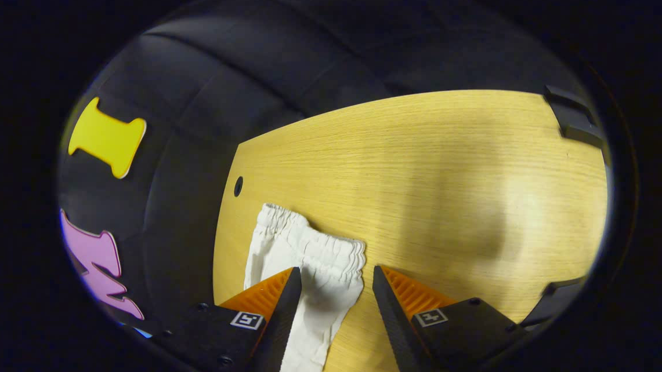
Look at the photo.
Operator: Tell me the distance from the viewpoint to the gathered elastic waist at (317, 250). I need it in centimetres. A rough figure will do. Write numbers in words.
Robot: sixteen centimetres
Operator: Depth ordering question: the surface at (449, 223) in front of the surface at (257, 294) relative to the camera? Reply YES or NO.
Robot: NO
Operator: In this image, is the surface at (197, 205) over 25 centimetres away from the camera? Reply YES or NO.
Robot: YES
